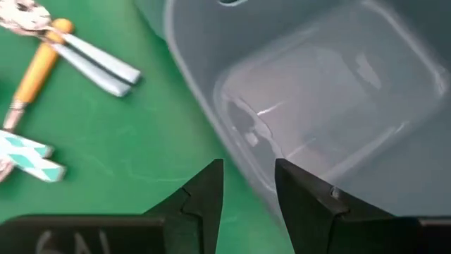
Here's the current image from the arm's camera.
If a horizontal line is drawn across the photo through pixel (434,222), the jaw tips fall above it.
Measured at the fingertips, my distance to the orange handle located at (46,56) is 24.2 cm.
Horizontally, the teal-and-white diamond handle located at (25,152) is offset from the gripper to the left.
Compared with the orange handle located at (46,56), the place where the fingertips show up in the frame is lower.
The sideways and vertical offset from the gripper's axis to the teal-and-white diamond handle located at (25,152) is 18.8 cm to the left and 3.2 cm down.
